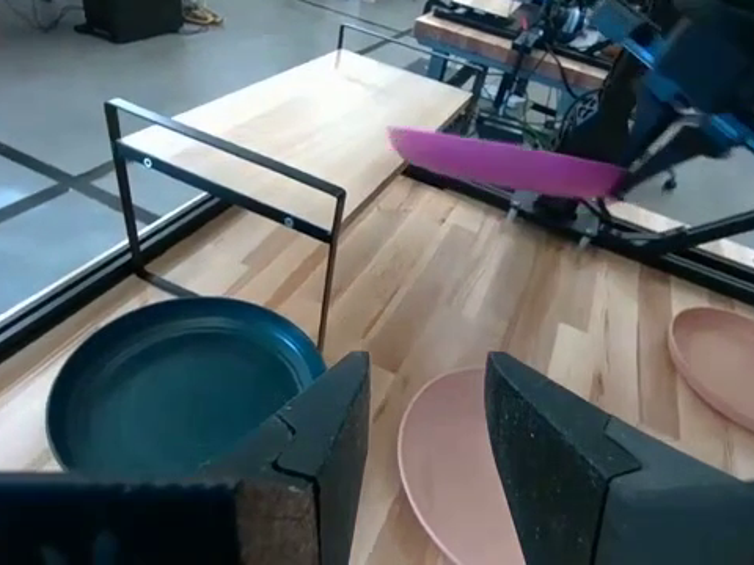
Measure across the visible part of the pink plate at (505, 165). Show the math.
Physical size ≈ 2.8 cm
Edges: (501, 185), (509, 145)
Apparent size = sqrt((509 - 501)^2 + (185 - 145)^2) = 41 px
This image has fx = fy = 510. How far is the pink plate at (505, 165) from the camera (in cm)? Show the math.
Depth = focal length * physical size / apparent size = 510 * 2.8 / 41 = 34.8 cm
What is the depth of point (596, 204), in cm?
72.0
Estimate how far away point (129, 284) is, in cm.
49.2
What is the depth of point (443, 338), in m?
0.521
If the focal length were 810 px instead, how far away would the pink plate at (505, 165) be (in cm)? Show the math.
Depth = focal length * physical size / apparent size = 810 * 2.8 / 41 = 55.3 cm
